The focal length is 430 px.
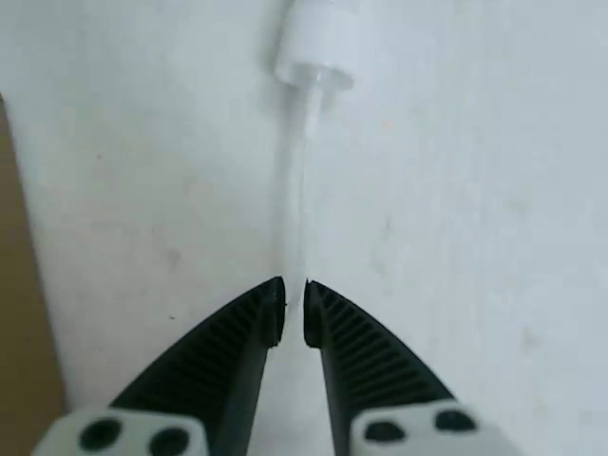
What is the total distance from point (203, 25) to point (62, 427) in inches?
4.76

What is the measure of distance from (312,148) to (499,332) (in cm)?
9.0

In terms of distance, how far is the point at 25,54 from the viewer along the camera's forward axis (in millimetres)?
142

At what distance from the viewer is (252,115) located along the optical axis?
14.3cm

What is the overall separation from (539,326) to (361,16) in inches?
4.76

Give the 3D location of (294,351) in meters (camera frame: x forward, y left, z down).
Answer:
(0.149, 0.006, 0.043)

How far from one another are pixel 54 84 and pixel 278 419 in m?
0.136

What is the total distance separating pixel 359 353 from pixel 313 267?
0.175ft

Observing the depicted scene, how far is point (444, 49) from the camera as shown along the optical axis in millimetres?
141

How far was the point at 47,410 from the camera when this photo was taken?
0.136m

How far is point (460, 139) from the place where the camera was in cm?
14.3

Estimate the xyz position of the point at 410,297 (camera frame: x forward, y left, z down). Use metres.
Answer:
(0.147, -0.034, 0.024)

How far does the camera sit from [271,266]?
0.484 ft

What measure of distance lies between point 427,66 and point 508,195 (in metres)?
0.051

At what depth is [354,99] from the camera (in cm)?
14.4

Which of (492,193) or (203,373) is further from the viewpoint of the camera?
(492,193)

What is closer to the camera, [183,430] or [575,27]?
[183,430]

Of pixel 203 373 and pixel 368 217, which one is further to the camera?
pixel 368 217

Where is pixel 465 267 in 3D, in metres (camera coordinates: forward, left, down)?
(0.146, -0.052, 0.013)

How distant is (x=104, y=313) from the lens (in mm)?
148

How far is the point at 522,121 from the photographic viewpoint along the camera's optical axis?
143 mm
